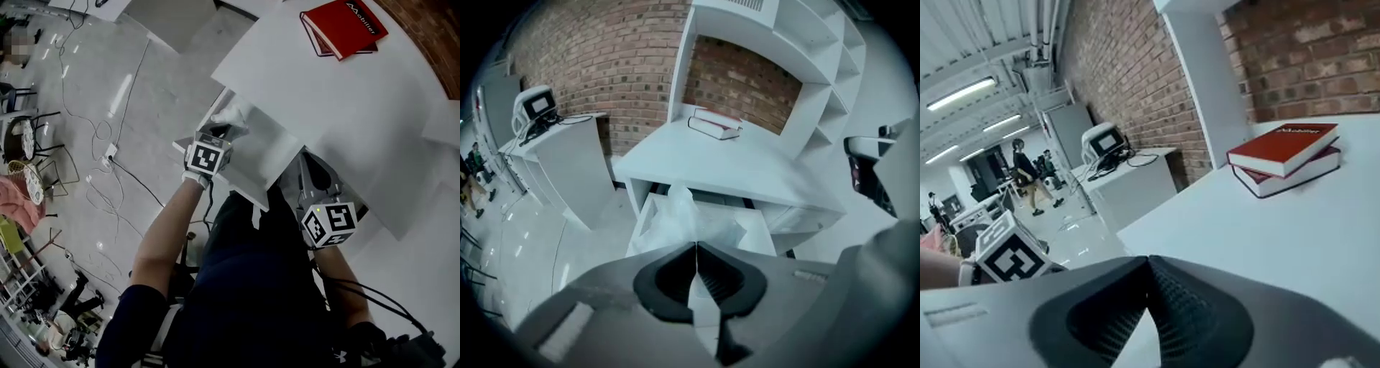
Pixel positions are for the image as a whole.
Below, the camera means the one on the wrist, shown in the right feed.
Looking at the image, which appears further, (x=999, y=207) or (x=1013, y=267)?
(x=999, y=207)

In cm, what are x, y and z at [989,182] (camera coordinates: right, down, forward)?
(-389.4, 3.9, 362.6)

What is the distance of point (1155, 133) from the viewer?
51.18 inches

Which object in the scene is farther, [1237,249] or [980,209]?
[980,209]

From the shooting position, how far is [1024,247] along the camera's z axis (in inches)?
7.20

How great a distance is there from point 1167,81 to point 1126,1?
1.941ft

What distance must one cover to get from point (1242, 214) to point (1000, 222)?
394mm

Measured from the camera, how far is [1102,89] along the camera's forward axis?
5.522 feet

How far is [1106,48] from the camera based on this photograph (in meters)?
1.239

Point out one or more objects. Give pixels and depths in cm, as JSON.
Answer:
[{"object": "red book", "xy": [1282, 155], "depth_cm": 30.4}]

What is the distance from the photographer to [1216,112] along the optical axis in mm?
516

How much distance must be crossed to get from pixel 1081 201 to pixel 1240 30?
8.289 ft

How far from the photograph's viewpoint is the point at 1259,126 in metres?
0.573

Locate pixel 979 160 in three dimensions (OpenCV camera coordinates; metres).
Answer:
(-4.080, -0.473, 3.432)

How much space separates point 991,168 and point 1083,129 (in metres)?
3.289

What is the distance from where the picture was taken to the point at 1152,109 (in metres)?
1.174

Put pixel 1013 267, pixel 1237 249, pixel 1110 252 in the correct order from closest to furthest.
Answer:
pixel 1013 267, pixel 1237 249, pixel 1110 252

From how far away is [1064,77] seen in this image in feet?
8.616
